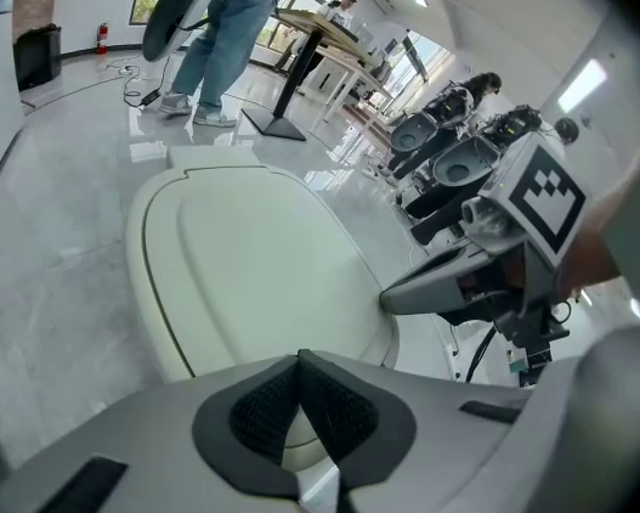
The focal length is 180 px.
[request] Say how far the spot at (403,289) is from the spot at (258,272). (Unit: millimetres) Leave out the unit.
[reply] 114
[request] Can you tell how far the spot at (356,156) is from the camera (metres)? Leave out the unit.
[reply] 1.645
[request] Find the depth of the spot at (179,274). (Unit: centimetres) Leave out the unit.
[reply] 10.0
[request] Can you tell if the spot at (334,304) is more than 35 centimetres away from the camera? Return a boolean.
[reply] False
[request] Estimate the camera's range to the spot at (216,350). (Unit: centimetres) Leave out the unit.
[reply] 9.4
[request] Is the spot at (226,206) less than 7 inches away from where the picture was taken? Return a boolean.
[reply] True
